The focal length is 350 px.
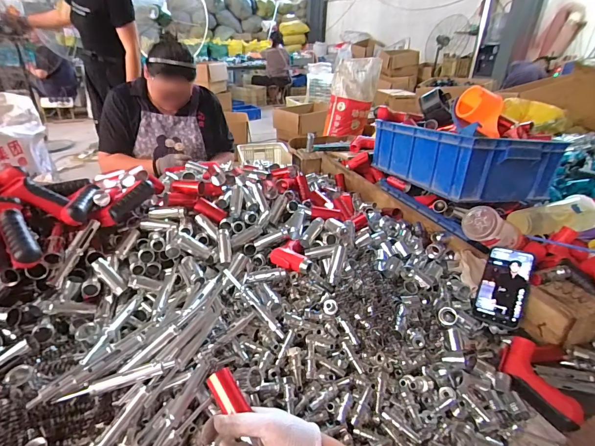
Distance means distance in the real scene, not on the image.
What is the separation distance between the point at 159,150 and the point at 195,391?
3.798 feet

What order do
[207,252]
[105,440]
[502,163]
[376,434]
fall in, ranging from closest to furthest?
[105,440] < [376,434] < [207,252] < [502,163]

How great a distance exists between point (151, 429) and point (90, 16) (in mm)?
1971

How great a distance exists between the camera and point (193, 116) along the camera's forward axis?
1.491 metres

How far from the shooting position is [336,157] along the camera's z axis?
3.986 feet

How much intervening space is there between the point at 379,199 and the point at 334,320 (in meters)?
0.528

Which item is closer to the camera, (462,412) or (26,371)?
(26,371)

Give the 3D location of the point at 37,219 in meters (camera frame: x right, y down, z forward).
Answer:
(-0.477, -0.006, 0.636)

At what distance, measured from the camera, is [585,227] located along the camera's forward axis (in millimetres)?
771

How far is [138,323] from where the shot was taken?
1.744 ft

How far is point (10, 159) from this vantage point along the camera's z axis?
122.0cm

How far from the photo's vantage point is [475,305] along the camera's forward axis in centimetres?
64.7

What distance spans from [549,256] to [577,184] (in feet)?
1.363

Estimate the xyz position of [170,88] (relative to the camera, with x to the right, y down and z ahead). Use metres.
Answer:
(-0.479, -0.509, 1.306)

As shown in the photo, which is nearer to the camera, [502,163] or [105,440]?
[105,440]

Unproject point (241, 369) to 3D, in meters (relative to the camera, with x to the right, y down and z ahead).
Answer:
(-0.080, 0.212, 0.501)

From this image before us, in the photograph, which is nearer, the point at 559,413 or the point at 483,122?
the point at 559,413

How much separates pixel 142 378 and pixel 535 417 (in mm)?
556

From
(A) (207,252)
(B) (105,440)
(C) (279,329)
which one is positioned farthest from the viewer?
(A) (207,252)

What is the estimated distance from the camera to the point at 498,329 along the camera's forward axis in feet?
2.085

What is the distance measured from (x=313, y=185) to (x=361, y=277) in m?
0.469

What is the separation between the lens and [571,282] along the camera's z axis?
25.70 inches

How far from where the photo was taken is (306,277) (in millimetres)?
605
